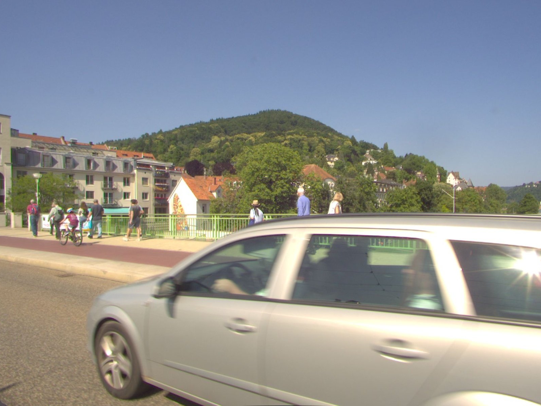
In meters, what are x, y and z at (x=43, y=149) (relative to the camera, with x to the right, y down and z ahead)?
(-38.88, -8.79, 58.64)

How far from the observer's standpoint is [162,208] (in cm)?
6844

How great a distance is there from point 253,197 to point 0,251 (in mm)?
24829

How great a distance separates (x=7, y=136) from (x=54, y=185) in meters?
11.6

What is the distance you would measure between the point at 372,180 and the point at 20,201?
56.8 metres

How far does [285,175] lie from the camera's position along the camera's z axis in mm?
36735

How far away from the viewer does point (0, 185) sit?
49.5 meters

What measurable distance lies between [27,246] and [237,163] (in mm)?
31100

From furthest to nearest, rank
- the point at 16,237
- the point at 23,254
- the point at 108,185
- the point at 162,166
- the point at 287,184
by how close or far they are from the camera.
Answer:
the point at 162,166, the point at 108,185, the point at 287,184, the point at 16,237, the point at 23,254

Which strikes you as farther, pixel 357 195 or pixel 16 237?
pixel 357 195

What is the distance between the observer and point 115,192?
61747mm

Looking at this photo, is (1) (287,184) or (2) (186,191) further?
(2) (186,191)

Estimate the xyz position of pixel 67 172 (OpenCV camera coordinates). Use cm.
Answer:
(-3348, -477, 5624)

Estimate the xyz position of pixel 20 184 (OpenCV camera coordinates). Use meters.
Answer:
(-37.74, -2.62, 51.83)

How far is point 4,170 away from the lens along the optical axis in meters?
49.5

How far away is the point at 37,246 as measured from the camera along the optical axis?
12.5 meters

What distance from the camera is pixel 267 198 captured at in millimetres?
34997

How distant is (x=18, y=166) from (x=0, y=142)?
3716 mm

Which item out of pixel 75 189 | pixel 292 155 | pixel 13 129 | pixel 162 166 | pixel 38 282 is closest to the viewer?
pixel 38 282

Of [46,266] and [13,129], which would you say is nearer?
[46,266]

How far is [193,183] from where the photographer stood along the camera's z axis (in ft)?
200

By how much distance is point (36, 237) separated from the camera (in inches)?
659

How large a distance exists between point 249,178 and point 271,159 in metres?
3.24
